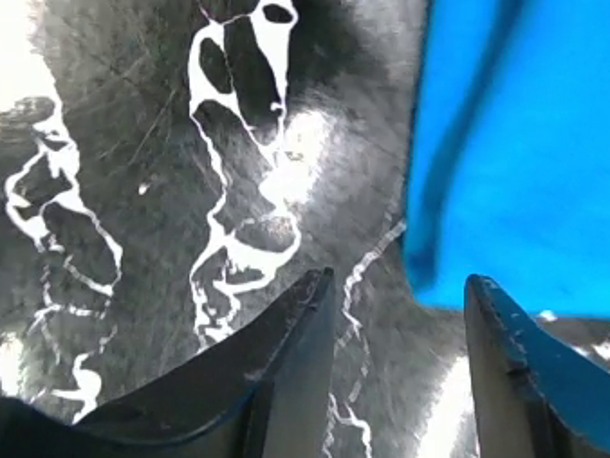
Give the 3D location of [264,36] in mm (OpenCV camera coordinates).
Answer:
(-10, -47, 172)

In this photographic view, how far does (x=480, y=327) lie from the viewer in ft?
0.427

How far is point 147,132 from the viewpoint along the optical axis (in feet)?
0.595

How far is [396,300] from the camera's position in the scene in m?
0.218

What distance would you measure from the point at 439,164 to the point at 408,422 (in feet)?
0.345

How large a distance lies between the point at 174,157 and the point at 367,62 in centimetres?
5.5

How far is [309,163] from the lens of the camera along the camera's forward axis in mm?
191

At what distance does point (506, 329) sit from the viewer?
10.8 cm

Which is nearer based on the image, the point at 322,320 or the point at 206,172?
the point at 322,320

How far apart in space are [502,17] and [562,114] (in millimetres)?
28

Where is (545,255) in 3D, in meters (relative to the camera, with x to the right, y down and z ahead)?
(0.066, 0.007, 0.187)

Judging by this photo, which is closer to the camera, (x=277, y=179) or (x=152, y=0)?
(x=152, y=0)

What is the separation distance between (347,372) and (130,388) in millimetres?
66

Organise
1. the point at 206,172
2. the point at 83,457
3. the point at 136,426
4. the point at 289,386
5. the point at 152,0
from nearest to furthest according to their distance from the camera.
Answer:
the point at 83,457 → the point at 136,426 → the point at 289,386 → the point at 152,0 → the point at 206,172

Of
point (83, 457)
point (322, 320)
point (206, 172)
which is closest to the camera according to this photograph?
point (83, 457)

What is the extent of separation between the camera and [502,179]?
0.577ft

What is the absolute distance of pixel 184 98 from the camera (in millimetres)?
178

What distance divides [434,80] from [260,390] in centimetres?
11.2

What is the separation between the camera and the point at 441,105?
6.97 inches

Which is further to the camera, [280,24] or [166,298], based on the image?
[166,298]

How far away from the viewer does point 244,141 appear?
0.609ft

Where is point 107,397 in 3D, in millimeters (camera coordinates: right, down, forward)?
(-59, 51, 224)

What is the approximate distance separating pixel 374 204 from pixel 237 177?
39 mm
